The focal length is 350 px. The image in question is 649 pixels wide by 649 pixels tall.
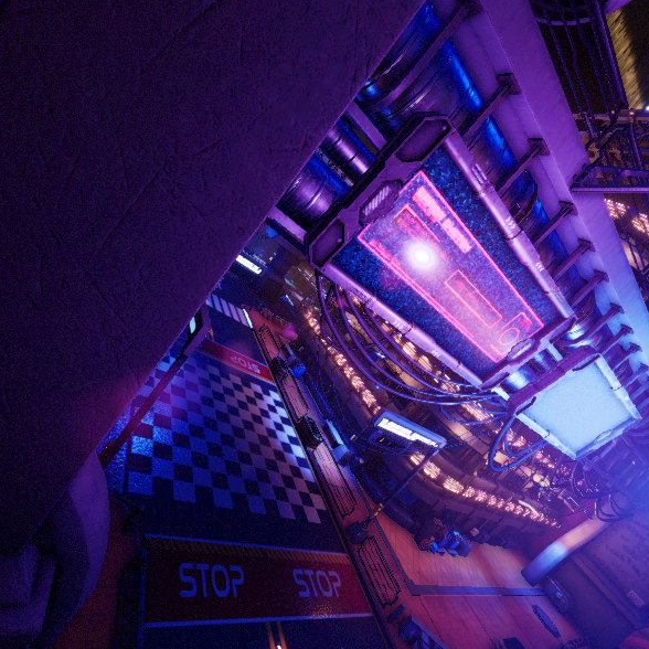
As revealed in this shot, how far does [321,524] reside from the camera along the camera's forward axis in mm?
18565

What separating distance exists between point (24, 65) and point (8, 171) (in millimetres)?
920

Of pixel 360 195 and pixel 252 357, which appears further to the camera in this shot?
pixel 252 357

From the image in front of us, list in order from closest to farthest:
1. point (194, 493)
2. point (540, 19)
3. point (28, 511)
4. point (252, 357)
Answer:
point (28, 511) < point (540, 19) < point (194, 493) < point (252, 357)

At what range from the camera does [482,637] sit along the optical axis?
19776 millimetres

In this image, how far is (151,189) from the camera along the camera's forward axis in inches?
145

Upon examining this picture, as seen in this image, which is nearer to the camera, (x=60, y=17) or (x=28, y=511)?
(x=60, y=17)

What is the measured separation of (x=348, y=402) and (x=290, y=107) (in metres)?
26.2

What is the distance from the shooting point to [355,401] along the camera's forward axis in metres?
27.9

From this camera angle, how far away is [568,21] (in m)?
6.76

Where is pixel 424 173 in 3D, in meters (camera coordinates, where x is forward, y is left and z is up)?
(5.85, -1.66, 2.52)

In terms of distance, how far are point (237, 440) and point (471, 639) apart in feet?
52.2

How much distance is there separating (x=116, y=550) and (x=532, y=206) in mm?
14655

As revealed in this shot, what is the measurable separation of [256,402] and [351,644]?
13.8 metres

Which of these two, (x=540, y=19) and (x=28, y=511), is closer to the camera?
(x=28, y=511)

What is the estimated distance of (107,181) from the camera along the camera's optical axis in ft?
11.5

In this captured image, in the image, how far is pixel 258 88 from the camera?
11.9 feet

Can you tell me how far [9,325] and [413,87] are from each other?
21.4 ft

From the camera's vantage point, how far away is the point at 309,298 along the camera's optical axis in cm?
7108

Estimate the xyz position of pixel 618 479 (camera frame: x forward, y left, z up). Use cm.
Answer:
(2195, -1779, -934)

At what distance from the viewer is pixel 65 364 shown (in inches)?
167

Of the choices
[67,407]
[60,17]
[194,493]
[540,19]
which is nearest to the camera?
[60,17]

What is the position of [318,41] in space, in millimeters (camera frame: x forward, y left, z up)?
(3610, 65, 2968)
